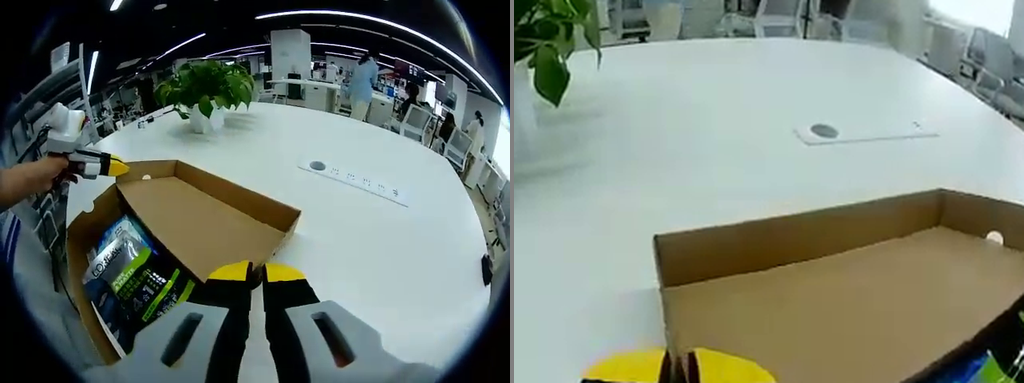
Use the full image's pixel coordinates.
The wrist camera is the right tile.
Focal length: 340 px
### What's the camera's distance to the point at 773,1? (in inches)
about 90.3in

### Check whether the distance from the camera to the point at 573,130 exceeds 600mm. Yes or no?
no

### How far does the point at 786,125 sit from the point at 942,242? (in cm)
about 28.8cm

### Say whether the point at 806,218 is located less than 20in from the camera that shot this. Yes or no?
yes

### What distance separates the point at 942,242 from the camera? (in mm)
about 285mm

